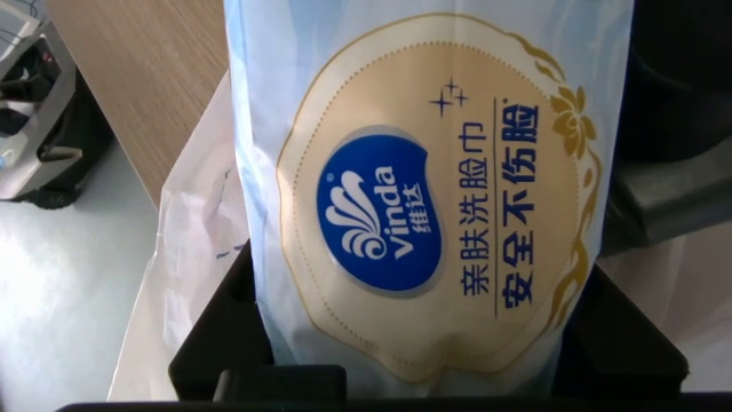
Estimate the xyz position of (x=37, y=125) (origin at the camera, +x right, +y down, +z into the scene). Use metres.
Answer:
(-1.007, -0.247, 1.145)

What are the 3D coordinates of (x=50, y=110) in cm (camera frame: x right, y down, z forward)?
(-95.8, -29.1, 113.6)

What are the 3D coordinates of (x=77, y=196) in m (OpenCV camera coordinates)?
(-1.024, -0.033, 1.326)

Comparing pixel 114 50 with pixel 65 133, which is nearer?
pixel 114 50

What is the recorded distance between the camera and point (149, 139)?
1.009 ft

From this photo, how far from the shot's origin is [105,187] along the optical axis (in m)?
1.282

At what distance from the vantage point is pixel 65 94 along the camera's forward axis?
3.707ft

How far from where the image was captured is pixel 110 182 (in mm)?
1277

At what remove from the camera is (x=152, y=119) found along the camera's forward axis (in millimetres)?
312

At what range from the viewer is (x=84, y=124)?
119.1 cm

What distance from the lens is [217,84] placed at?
0.291 m

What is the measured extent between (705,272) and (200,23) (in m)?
0.372

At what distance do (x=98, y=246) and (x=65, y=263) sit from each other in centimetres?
17.1

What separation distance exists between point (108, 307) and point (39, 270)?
40.2 cm

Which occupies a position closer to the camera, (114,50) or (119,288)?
(114,50)

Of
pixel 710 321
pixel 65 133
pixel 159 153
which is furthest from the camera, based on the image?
pixel 65 133

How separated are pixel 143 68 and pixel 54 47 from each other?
4.024 feet

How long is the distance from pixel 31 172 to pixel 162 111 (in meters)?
1.199

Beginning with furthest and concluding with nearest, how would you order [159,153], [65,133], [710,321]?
[65,133] → [159,153] → [710,321]

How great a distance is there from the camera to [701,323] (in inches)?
6.16

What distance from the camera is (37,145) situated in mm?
1136

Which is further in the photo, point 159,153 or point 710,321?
point 159,153

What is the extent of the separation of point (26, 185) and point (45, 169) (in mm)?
73
